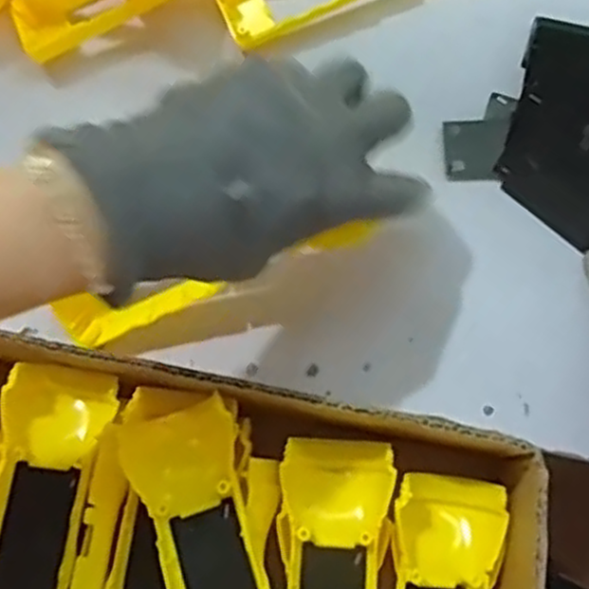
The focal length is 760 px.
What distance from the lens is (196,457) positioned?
0.381m

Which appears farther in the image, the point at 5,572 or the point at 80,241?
the point at 5,572

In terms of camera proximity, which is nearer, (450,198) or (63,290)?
(63,290)

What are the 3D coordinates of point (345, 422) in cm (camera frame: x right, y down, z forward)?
(2.3, 5.6, 34.5)

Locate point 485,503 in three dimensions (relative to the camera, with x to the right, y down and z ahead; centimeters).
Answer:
(8.9, 9.6, 36.0)

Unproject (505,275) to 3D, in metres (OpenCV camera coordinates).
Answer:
(0.106, -0.010, 0.379)

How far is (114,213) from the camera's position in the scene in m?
0.240

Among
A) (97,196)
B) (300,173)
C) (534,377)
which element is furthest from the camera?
(534,377)

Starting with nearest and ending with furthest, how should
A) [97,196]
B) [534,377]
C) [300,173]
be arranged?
[97,196], [300,173], [534,377]

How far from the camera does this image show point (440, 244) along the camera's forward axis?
1.271ft

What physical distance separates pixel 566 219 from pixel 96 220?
234 mm

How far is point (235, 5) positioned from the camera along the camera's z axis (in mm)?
418

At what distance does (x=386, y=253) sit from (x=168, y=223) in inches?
6.50

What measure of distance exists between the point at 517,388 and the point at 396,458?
6.8cm

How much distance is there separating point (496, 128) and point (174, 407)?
217 millimetres

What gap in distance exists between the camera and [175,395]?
0.385m

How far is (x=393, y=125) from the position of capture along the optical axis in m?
0.308

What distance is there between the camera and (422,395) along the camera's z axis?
37.5 centimetres

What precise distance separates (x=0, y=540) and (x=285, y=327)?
0.168 meters

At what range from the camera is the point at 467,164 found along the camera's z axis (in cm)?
38.9

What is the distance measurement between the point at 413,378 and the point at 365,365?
0.079 ft

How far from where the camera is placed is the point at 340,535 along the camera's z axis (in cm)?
36.9
